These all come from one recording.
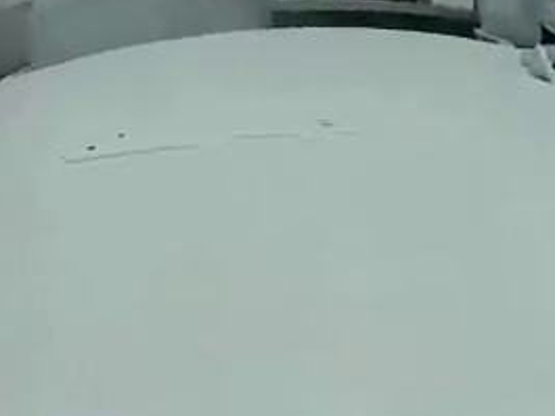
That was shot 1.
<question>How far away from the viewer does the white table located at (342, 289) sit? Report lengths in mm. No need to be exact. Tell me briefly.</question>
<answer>Looks like 230 mm.</answer>
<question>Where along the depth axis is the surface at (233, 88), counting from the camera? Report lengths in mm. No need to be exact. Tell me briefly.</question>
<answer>539 mm, roughly.</answer>
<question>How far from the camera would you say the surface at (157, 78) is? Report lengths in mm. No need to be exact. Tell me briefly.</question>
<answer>Estimated at 632 mm.</answer>
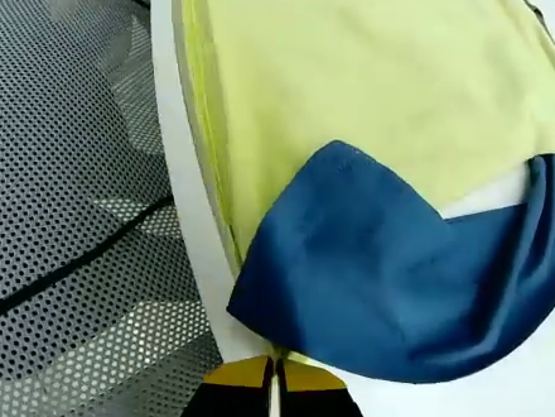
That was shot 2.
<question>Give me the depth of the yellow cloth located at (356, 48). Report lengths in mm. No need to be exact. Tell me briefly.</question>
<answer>About 127 mm from the camera.</answer>
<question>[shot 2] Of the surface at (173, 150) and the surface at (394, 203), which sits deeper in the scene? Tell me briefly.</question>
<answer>That would be the surface at (173, 150).</answer>
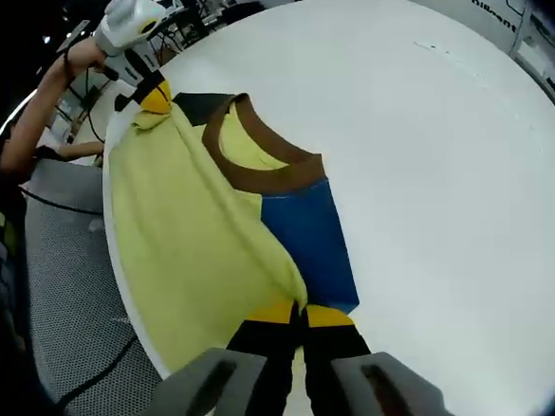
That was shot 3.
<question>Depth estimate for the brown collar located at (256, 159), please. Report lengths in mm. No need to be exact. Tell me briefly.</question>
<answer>That's 164 mm.</answer>
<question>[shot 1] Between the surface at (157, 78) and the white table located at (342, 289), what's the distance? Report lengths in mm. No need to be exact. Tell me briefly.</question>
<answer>They're about 510 mm apart.</answer>
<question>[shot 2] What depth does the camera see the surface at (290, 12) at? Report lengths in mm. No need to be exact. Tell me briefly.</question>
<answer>That's 133 mm.</answer>
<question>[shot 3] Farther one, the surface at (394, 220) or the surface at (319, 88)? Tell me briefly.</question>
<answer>I'd go with the surface at (319, 88).</answer>
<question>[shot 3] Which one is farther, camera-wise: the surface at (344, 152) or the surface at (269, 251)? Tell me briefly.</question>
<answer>The surface at (344, 152) is further away.</answer>
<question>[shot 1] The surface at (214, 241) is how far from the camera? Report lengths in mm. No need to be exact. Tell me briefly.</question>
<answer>Somewhere near 270 mm.</answer>
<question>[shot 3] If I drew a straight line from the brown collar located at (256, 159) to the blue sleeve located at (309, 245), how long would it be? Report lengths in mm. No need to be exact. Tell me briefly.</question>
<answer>Estimated: 83 mm.</answer>
